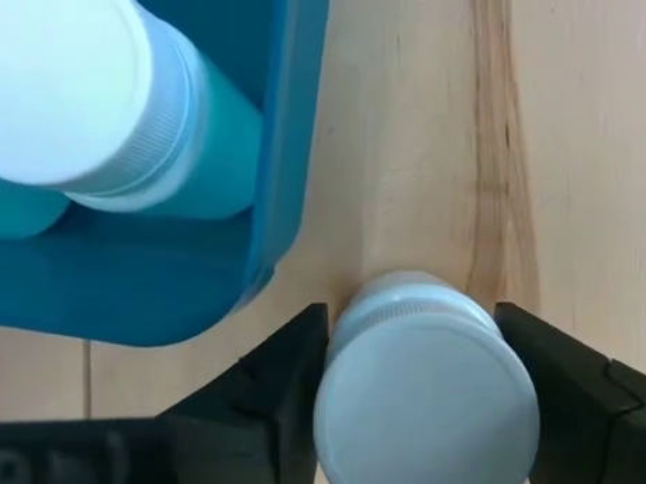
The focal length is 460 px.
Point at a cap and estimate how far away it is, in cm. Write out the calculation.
Location: (428, 410)
Endpoints: (320, 389), (532, 389)
Span in pixels = 532 - 320 = 212 px
Real span ≈ 3.4 cm
Depth = focal length * real span / span in pixels = 460 * 3.4 / 212 = 7.4 cm
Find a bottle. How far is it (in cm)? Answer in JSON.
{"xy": [90, 110], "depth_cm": 7.1}
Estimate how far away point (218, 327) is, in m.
0.143
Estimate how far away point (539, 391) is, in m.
0.079
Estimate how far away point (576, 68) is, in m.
0.140
